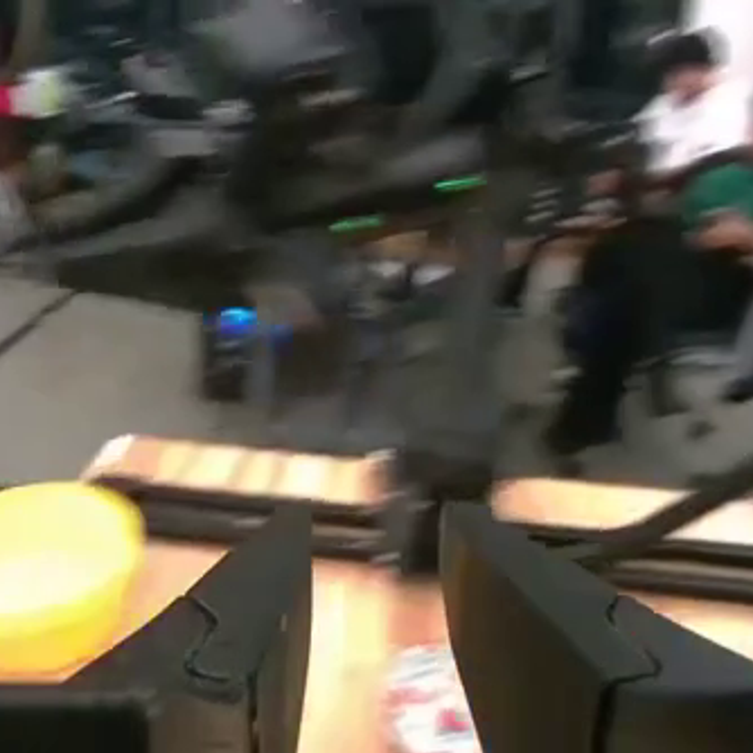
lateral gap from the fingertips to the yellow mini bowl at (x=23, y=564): Left: 172 mm.
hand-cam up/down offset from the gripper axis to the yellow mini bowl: Down: 159 mm.
